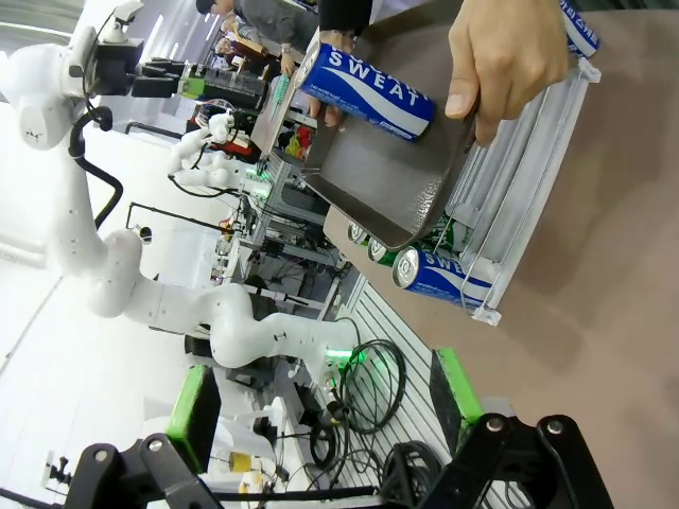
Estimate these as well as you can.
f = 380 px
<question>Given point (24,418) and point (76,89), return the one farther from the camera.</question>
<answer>point (24,418)</answer>
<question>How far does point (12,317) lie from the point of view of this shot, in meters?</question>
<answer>~2.43 m</answer>
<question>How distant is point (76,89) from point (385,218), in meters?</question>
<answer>~0.47 m</answer>
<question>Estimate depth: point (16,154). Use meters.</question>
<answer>~3.00 m</answer>
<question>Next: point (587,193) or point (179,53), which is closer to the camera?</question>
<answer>point (587,193)</answer>
